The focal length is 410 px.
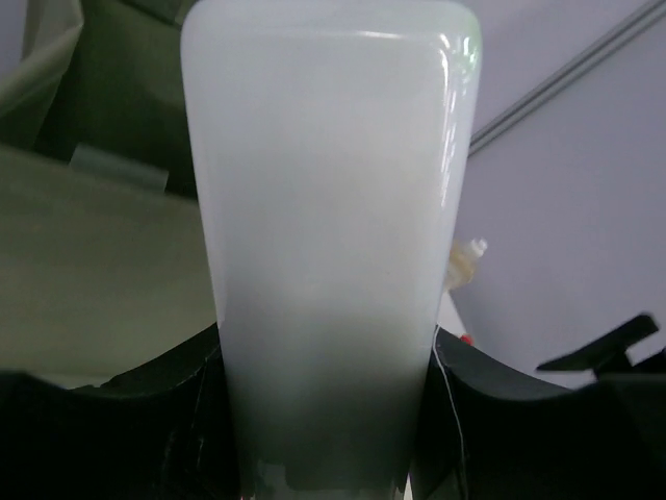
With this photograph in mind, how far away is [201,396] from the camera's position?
74 millimetres

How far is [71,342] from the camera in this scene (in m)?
0.334

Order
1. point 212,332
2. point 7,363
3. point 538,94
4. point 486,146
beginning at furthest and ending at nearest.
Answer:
point 486,146
point 538,94
point 7,363
point 212,332

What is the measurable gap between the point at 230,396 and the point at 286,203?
0.162ft

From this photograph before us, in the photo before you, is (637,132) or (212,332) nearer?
(212,332)

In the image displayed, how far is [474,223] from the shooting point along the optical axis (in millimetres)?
951

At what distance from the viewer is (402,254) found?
72 mm

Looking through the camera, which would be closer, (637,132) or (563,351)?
(637,132)

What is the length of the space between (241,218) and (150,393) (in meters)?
0.031

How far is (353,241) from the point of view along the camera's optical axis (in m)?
0.070

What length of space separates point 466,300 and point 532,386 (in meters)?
0.950

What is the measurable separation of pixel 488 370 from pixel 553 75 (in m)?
0.905

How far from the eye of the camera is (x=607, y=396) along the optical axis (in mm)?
37

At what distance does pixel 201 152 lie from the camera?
0.221 feet

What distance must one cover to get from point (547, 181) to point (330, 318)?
89.1cm

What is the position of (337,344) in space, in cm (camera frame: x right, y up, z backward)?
(0.1, -1.7, -7.8)

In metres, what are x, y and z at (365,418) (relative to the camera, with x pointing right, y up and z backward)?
(0.007, -0.035, -0.085)

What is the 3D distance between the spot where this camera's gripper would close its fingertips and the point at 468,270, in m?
0.587

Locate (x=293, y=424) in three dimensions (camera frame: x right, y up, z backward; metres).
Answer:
(-0.009, -0.036, -0.086)

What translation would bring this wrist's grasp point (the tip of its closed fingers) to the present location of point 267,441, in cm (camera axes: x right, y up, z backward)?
(-1.3, -2.2, 5.9)

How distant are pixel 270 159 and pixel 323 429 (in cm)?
5.7

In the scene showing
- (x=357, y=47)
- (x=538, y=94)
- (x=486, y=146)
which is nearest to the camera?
(x=357, y=47)

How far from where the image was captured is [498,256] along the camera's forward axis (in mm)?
912

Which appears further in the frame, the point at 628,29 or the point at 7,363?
the point at 628,29

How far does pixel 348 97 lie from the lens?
0.061 m

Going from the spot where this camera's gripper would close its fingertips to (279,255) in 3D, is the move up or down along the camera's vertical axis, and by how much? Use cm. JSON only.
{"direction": "up", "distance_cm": 1.9}

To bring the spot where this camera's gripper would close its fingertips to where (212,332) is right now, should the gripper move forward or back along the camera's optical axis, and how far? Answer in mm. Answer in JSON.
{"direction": "back", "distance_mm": 46}
